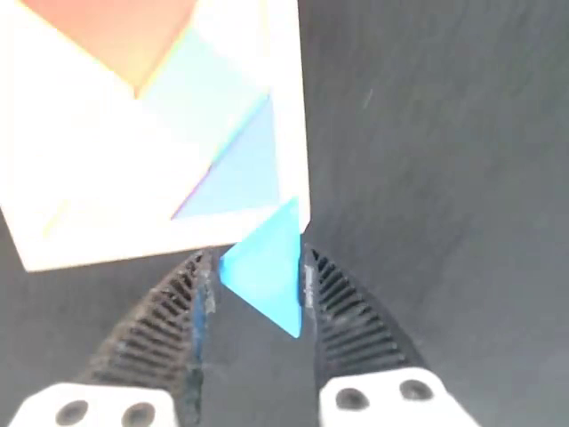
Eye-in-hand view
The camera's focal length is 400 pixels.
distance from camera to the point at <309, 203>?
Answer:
186 millimeters
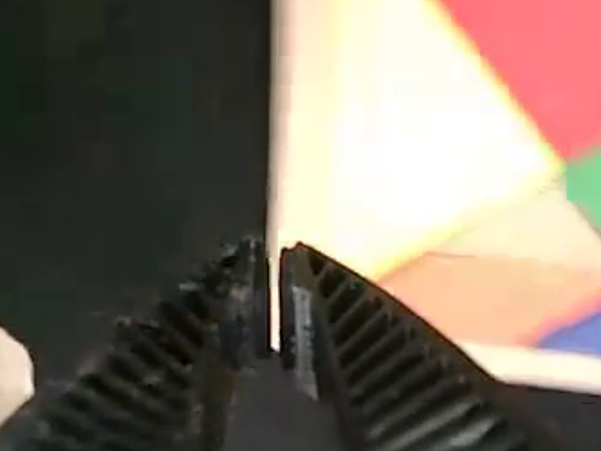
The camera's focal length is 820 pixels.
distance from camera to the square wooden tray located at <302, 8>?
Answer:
164 millimeters
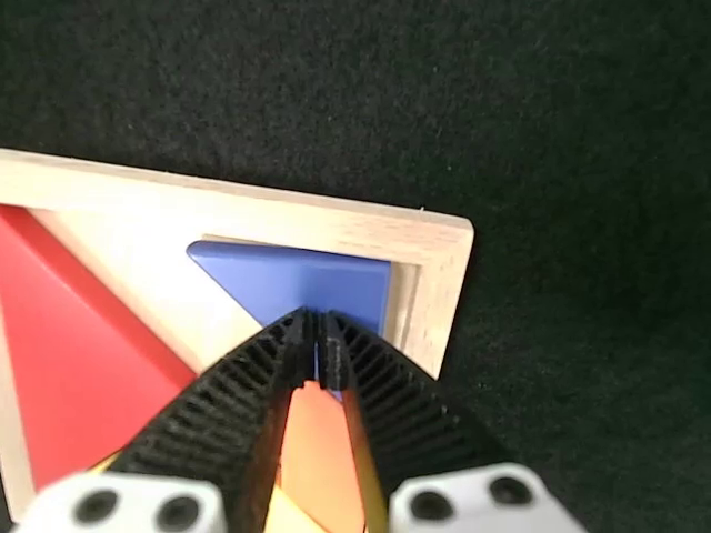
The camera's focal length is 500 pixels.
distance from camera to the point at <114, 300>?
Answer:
129 millimeters
